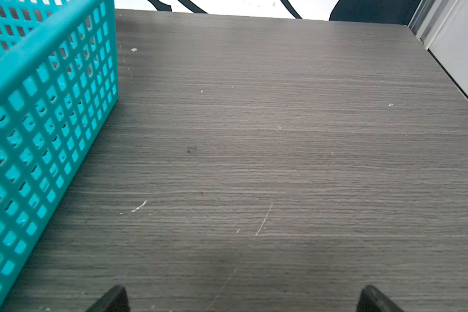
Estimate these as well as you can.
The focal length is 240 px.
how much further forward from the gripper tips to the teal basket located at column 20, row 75 4 centimeters
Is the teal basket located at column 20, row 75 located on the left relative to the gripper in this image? yes
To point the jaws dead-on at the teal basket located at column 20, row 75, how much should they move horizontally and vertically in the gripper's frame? left 10 centimeters; up 7 centimeters
